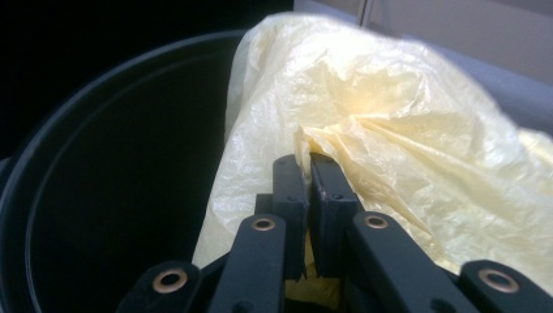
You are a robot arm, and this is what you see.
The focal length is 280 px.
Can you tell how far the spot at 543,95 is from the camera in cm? 162 centimeters
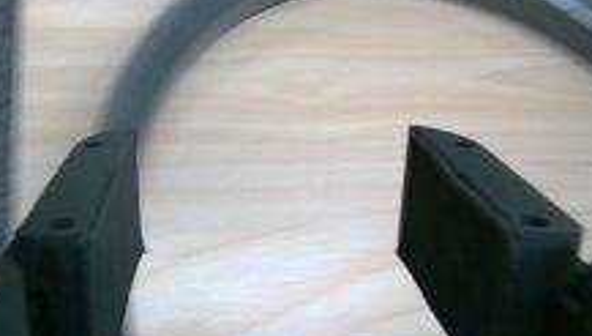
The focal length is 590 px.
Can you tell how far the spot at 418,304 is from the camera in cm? 18 centimeters
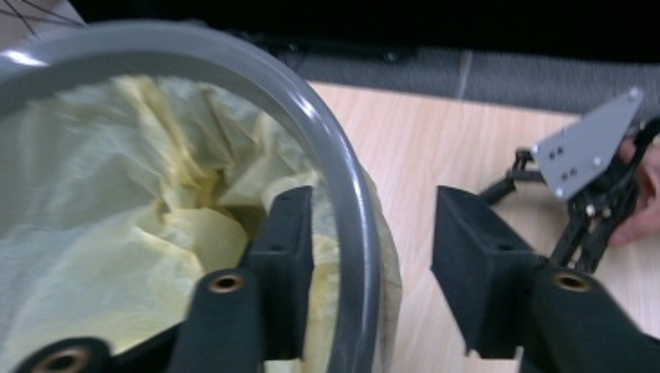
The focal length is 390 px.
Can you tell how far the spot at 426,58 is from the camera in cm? 142 centimeters
